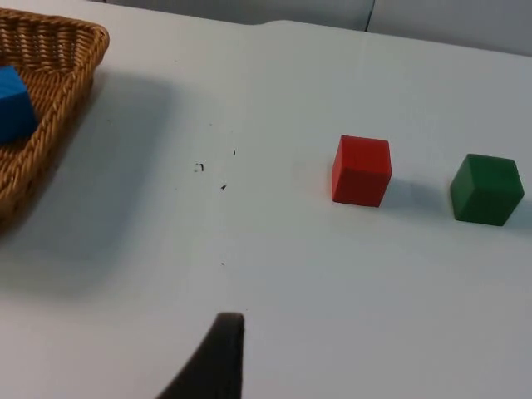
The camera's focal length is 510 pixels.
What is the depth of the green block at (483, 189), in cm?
51.7
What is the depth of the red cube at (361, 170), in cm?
51.8
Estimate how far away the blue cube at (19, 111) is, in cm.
50.2
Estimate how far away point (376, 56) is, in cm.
70.9
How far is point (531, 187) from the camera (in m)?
0.561
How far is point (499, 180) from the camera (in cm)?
48.8
